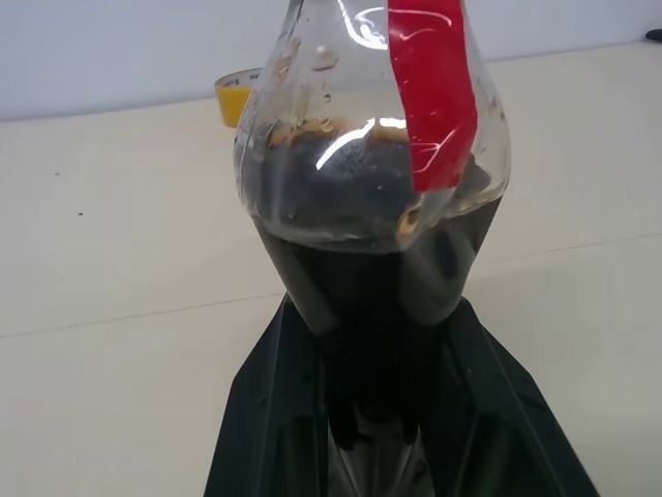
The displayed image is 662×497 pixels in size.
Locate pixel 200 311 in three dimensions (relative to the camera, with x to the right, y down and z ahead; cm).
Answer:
(-5.7, 2.6, 17.7)

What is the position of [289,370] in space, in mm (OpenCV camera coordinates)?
(-6, 18, 63)

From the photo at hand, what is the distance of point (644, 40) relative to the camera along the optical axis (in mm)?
530

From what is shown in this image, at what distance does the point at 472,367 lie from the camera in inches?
2.52

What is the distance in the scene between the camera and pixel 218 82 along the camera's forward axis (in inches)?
16.61

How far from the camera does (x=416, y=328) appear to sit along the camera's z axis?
0.210 ft

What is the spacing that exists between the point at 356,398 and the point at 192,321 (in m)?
0.12

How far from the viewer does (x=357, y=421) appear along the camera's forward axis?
7.1cm

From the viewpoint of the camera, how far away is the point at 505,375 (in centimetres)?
6.3

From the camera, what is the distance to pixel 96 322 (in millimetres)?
177

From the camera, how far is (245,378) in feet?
0.21

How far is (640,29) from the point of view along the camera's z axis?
1.719 ft

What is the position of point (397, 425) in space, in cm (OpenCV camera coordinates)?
(1.2, 3.1, 7.2)
